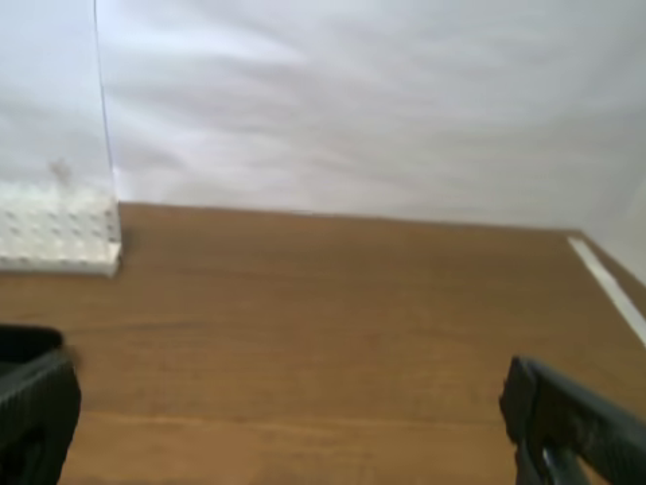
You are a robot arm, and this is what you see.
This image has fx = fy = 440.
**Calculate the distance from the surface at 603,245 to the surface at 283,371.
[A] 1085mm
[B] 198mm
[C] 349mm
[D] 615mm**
D

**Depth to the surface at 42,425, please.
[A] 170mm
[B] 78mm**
B

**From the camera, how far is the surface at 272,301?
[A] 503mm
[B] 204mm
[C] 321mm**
A

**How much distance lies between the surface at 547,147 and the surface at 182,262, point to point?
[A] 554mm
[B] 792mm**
A

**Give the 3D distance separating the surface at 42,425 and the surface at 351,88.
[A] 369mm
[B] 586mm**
B

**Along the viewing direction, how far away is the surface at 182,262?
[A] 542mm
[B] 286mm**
A

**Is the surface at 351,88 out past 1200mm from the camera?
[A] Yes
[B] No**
B

